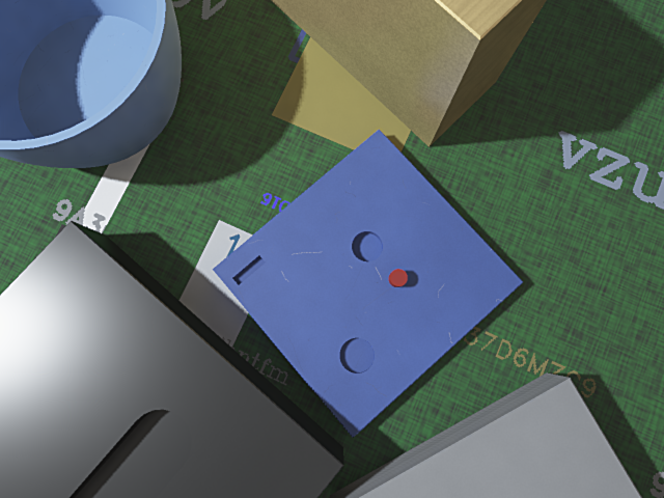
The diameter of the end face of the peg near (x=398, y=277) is 1 centimeter.
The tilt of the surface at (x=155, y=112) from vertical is 12 degrees.
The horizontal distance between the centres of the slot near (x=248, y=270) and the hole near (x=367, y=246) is 7 centimeters.
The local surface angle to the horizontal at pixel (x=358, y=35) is 90 degrees.
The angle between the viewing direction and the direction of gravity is 10 degrees.
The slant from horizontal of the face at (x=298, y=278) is 0 degrees.
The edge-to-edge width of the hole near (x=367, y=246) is 2 centimeters.
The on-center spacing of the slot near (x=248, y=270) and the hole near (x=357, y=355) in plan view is 8 centimeters.
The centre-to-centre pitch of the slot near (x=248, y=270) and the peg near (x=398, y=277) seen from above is 9 centimeters.
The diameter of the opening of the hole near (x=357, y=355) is 2 centimeters.
